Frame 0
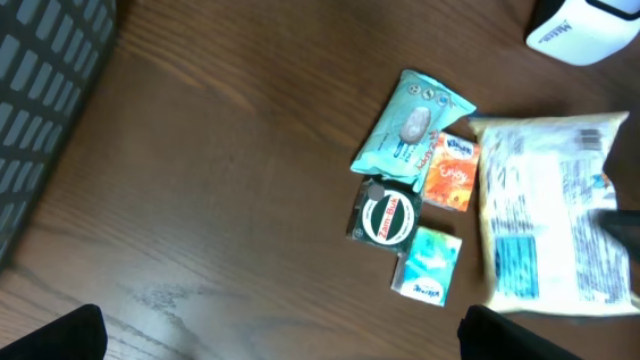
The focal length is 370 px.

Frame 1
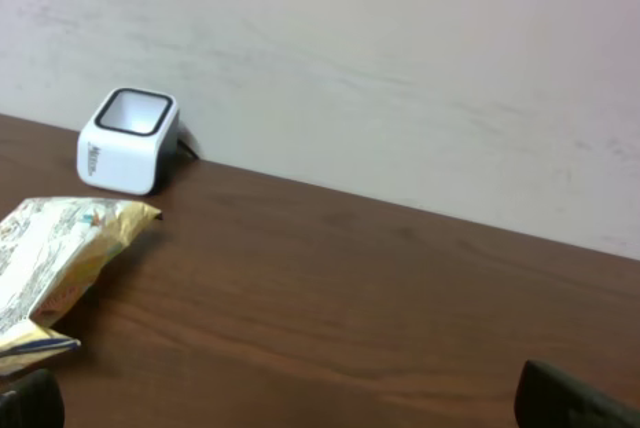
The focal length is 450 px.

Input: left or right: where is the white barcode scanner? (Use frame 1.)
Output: left
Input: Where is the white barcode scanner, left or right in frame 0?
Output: right
